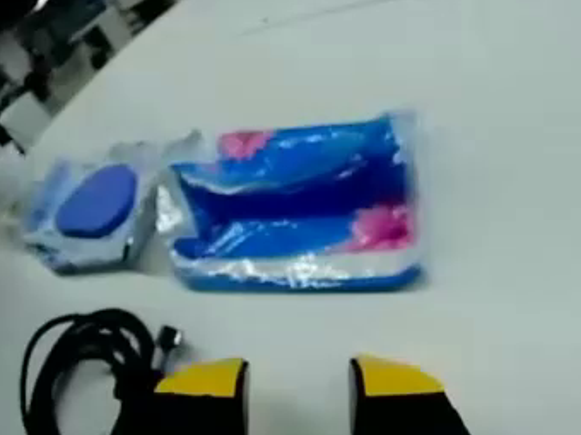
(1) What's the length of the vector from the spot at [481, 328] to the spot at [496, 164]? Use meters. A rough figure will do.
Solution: about 0.08 meters
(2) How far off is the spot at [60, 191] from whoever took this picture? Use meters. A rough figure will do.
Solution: about 0.31 meters
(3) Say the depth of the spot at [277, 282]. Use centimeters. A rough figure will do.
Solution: about 16 centimeters
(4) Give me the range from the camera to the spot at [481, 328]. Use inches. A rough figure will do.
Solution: about 5 inches
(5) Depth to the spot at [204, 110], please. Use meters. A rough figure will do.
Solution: about 0.31 meters
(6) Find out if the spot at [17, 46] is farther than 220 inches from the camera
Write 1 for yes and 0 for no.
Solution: 0
